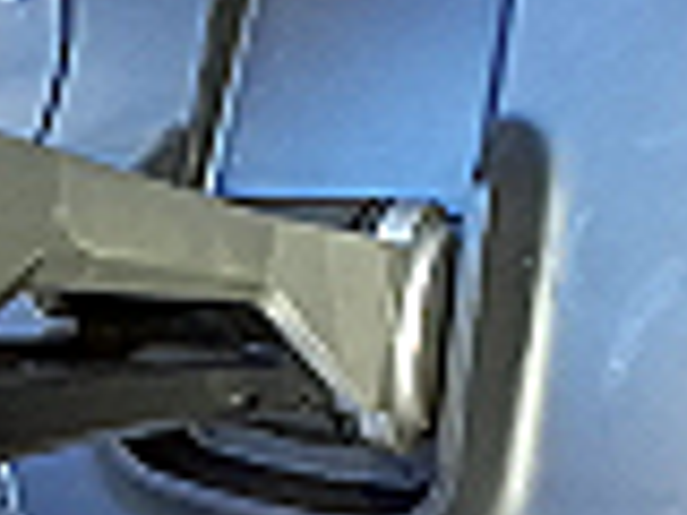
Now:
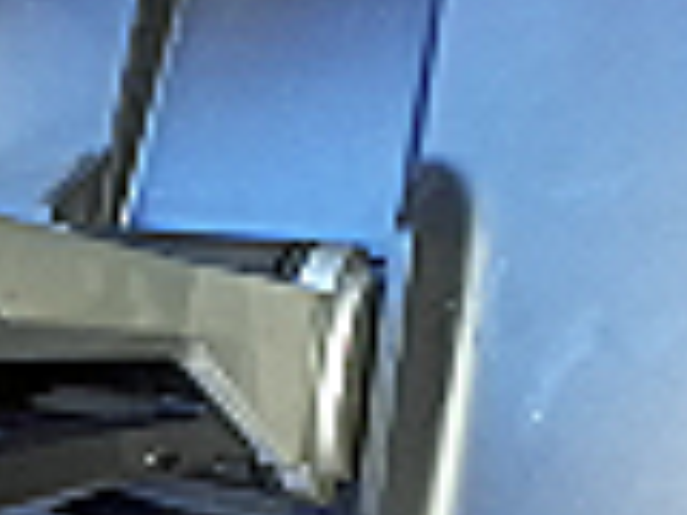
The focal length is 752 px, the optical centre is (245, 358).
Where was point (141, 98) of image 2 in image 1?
[219, 76]
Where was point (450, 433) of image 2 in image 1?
[530, 386]
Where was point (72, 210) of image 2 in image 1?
[159, 182]
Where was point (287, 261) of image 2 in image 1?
[364, 218]
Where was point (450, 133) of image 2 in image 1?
[528, 89]
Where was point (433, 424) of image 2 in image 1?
[511, 382]
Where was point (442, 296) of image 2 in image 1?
[519, 253]
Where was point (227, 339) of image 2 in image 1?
[305, 285]
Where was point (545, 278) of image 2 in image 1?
[627, 230]
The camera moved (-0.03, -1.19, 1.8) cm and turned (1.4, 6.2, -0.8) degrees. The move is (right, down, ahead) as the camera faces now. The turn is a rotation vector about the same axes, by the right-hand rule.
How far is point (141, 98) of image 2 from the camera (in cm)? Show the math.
Same point in image 1: (219, 76)
Lens distortion: small
With the camera's turn undone = (219, 76) rotated by (-1.4, -6.2, 0.8) degrees = (141, 93)
Shift in y = 93 − 98 = -5 px, too small to triangulate
Depth ≈ 48.6 cm
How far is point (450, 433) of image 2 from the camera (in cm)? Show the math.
Same point in image 1: (530, 386)
Lens distortion: small
With the camera's turn undone = (530, 386) rotated by (-1.4, -6.2, 0.8) degrees = (440, 406)
Shift in y = 406 − 433 = -27 px
Pixels from centre = 406 − 358 = 48 px
Depth = (focal length × move down − pixels from centre × move ahead) / shift = (752 × (-1.19) − 48 × 1.8) / (-27) = (-894.88 − 86.4) / (-27) = -981.28 / (-27) = 36.3 cm
